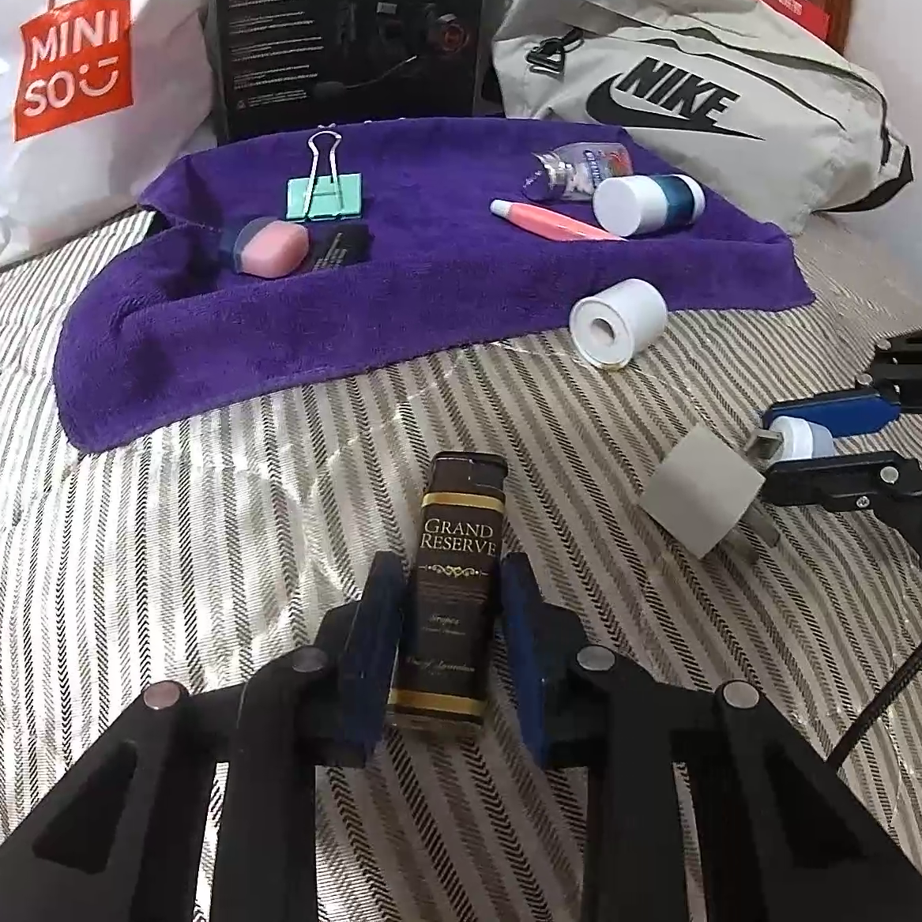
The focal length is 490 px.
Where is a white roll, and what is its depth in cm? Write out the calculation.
Pixel: (617, 322)
Endpoints: (604, 290), (634, 359)
Apparent size = √((634 - 604)² + (359 - 290)²) = 75 px
Physical size ≈ 2.8 cm
Distance = focal length · physical size / apparent size = 490 · 2.8 / 75 = 18.3 cm
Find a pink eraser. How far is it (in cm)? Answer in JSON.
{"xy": [272, 249], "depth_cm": 19.7}
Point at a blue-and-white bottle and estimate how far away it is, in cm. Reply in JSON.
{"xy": [647, 201], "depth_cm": 23.0}
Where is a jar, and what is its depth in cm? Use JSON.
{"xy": [799, 437], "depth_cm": 14.0}
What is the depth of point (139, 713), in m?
0.06
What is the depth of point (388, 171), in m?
0.29
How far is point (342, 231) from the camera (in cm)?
21.5
